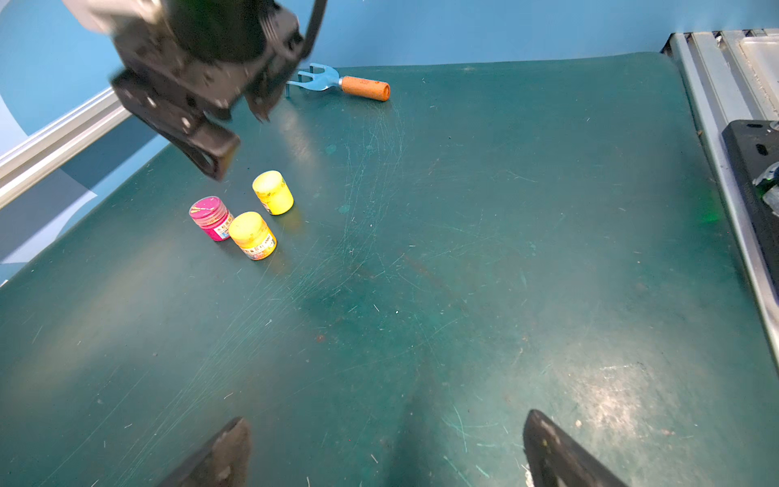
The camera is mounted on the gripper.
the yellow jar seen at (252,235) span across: 3.2 centimeters.
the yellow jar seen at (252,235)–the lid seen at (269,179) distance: 6.7 centimeters.
